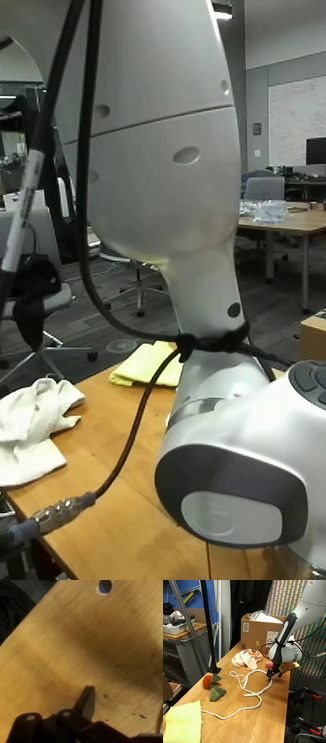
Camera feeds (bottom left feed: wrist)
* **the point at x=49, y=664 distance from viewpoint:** 152 millimetres
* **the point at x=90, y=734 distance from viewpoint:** 89 millimetres
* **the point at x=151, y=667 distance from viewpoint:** 146 millimetres
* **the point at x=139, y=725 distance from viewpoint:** 164 millimetres
